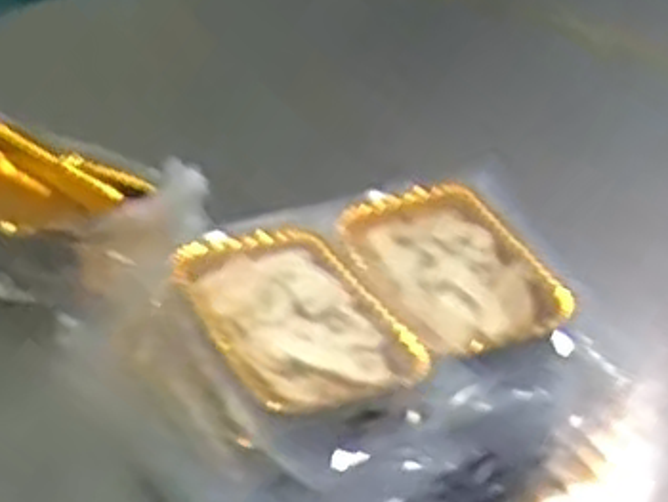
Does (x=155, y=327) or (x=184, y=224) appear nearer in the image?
(x=155, y=327)

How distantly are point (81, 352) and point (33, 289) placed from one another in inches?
4.15

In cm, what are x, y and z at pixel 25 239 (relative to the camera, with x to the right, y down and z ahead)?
(-24.1, -0.9, 90.4)

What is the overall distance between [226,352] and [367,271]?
0.492 ft

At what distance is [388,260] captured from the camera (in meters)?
0.877

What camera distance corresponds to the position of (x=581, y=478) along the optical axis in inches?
35.31

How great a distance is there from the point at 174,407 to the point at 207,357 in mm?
49

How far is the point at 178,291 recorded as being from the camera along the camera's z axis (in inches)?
30.37

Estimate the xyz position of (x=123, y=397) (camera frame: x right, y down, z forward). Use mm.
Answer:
(-148, 104, 802)

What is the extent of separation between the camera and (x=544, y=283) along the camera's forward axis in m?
0.834

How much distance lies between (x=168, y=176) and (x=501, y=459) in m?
0.416

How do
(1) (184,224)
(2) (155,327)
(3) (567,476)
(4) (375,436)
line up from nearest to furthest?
(4) (375,436) < (2) (155,327) < (3) (567,476) < (1) (184,224)

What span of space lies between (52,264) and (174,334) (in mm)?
196

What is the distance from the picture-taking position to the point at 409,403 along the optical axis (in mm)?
730

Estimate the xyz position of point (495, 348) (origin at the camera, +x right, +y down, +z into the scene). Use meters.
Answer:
(0.112, 0.068, 0.783)

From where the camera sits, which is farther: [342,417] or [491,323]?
[491,323]

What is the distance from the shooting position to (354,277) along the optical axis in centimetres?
83.1

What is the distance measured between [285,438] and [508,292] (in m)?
0.230

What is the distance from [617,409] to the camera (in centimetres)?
87.8

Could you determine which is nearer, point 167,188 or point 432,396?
point 432,396

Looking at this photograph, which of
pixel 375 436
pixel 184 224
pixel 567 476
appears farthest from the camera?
pixel 184 224

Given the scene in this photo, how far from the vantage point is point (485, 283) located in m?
0.843

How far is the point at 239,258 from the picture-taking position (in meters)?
0.835
